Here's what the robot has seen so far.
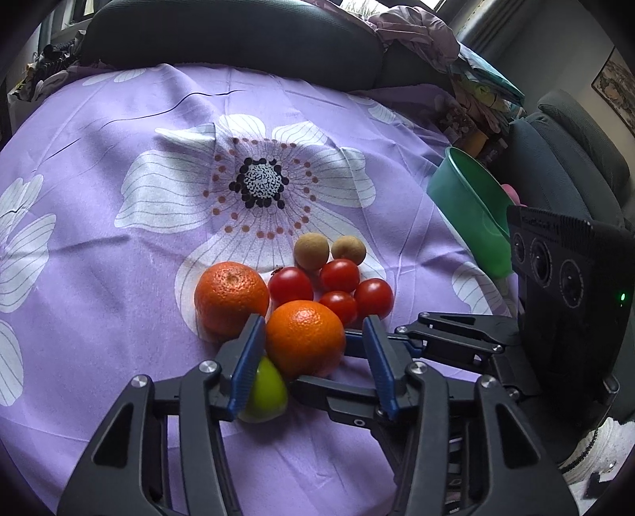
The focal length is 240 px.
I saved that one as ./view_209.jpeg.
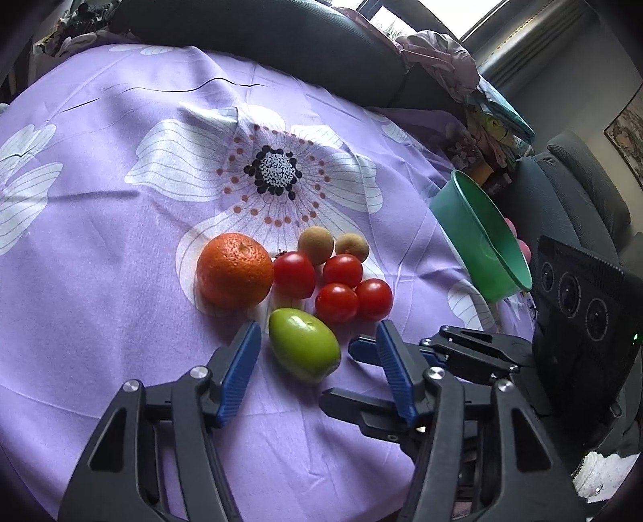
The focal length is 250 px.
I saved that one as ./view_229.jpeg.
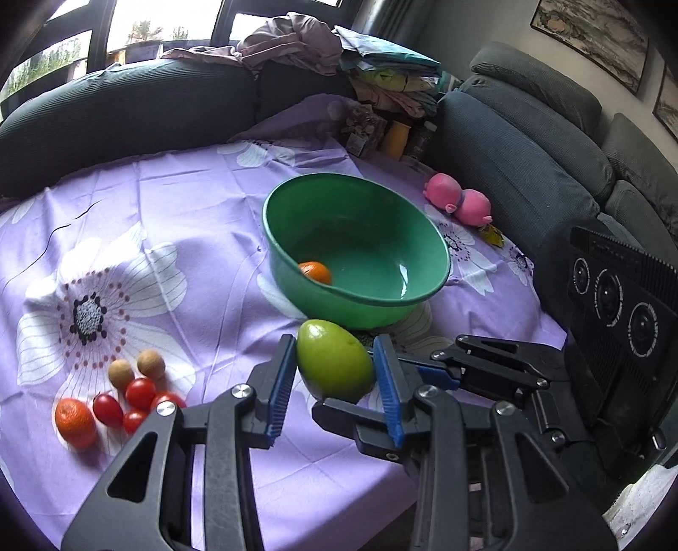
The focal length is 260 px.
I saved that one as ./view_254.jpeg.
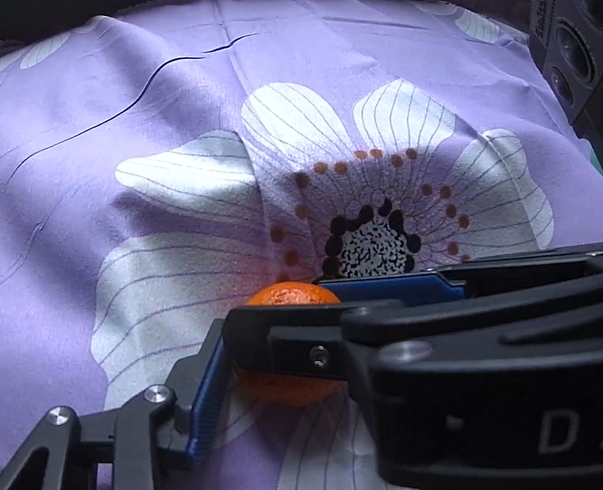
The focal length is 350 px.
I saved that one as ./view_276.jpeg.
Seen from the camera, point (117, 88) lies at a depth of 20.4 centimeters.
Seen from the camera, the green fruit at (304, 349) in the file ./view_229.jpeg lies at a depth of 11.2 centimeters.
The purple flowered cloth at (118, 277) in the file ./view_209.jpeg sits 9.7 centimeters from the camera.
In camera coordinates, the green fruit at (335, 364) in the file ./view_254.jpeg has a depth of 10.1 centimeters.
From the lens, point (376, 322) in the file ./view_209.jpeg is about 10.9 centimeters away.
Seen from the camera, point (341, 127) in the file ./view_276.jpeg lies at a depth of 16.3 centimeters.
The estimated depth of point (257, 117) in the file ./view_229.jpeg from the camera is 19.8 centimeters.
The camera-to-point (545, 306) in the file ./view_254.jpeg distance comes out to 50.3 centimeters.
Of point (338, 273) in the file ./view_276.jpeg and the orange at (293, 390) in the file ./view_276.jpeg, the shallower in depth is the orange at (293, 390) in the file ./view_276.jpeg.
